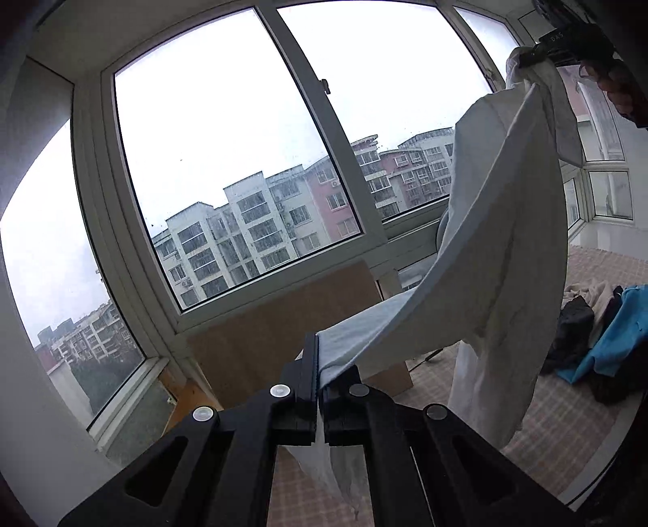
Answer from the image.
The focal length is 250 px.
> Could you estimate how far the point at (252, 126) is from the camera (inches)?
approximately 21.6 inches
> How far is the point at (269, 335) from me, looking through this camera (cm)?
approximately 60.3 centimetres
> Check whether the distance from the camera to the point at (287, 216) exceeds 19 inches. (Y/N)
Y
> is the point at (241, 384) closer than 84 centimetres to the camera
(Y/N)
Y
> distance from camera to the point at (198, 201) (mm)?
approximately 565 millimetres
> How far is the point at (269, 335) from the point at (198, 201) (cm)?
approximately 38.5 centimetres
